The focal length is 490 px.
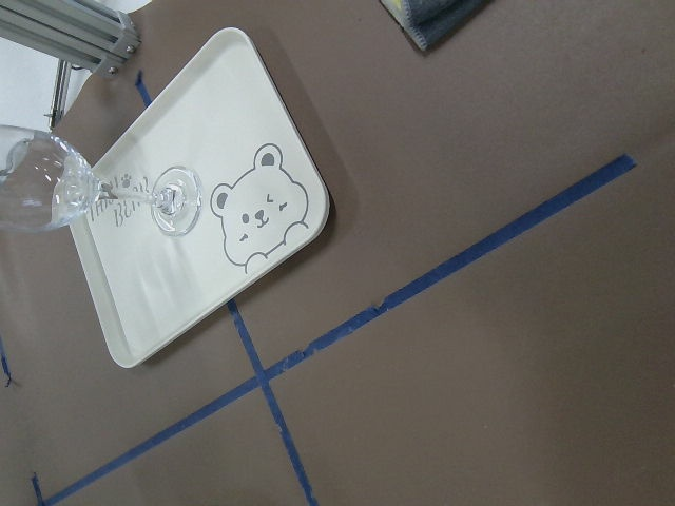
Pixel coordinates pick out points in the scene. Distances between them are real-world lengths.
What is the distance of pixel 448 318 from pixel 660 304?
0.126m

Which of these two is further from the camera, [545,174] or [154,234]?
[154,234]

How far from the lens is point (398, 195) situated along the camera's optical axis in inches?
14.37

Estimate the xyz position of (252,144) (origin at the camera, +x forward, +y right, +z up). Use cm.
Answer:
(43.8, -7.7, 9.6)

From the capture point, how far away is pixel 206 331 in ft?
1.516

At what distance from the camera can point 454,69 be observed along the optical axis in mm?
347

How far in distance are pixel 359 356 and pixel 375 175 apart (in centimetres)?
14.1

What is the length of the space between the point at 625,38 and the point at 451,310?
0.655 feet

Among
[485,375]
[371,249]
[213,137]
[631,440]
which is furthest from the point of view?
[213,137]

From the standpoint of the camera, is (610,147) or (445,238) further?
(445,238)

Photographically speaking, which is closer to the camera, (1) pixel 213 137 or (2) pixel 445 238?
(2) pixel 445 238

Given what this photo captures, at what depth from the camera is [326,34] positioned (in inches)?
15.87

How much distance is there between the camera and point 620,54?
0.961ft

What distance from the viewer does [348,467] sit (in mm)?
378

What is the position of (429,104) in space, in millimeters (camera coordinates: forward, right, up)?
(355, 66, 107)

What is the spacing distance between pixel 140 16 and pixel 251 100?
197 millimetres

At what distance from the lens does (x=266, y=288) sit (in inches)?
16.79

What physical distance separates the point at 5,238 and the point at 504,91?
66.2 cm

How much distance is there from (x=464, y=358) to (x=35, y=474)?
1.883 ft

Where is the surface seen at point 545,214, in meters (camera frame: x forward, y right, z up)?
(0.312, 0.132, 0.024)

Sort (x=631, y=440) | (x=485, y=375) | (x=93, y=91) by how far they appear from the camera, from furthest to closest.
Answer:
(x=93, y=91) > (x=485, y=375) > (x=631, y=440)

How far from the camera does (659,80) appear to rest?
0.282 metres

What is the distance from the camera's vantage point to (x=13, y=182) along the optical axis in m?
0.330
